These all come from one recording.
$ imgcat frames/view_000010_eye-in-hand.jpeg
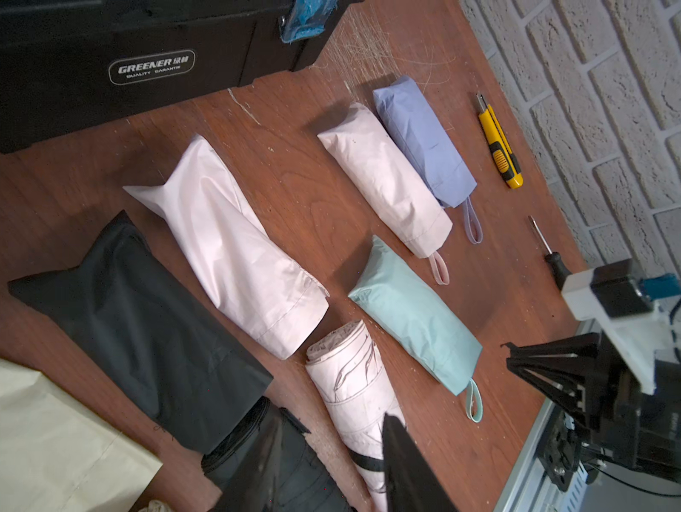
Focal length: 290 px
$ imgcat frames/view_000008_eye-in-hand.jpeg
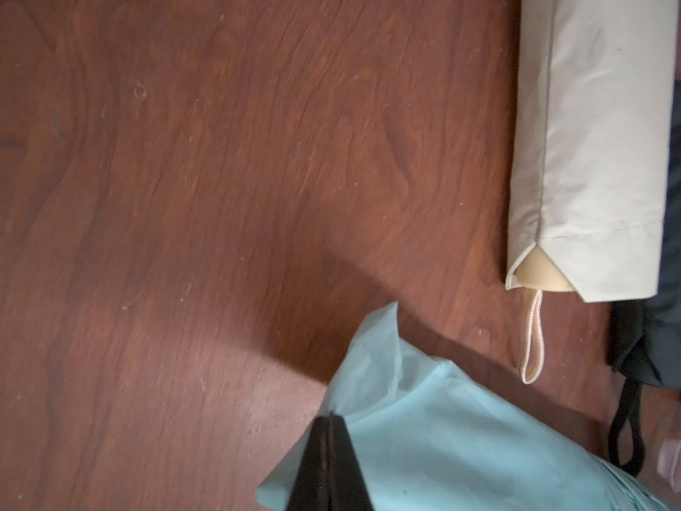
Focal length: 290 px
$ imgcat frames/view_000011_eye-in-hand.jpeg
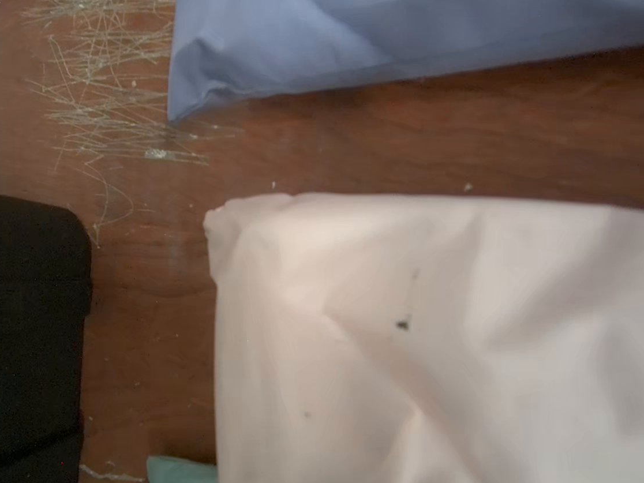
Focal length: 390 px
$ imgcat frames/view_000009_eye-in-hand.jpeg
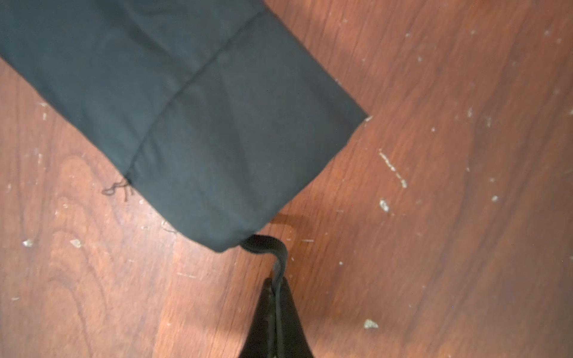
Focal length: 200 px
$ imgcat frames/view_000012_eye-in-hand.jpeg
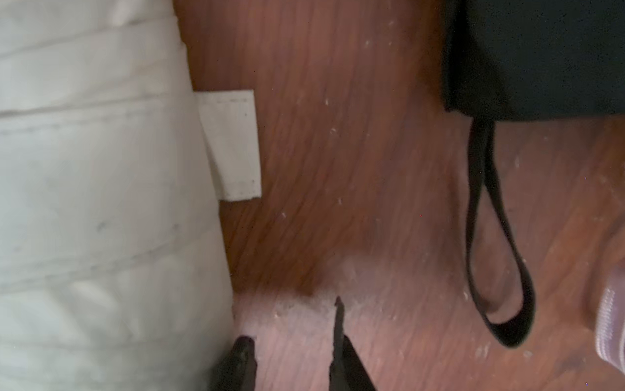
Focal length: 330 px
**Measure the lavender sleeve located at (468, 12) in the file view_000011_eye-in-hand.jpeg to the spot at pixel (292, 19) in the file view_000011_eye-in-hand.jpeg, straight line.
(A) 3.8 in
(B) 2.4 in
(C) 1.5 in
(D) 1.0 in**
C

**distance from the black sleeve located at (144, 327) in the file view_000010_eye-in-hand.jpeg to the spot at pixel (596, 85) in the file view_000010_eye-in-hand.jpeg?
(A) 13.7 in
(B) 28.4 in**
B

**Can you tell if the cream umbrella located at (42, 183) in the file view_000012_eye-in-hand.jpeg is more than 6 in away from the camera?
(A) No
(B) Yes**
A

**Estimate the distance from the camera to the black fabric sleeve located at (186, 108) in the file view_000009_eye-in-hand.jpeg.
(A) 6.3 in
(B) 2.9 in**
B

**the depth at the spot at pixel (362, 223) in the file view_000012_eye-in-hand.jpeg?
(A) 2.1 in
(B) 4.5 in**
B

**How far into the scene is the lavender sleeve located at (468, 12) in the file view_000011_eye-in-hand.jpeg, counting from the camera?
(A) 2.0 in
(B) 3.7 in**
B

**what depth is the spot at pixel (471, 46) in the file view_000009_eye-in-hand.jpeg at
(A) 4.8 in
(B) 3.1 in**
B

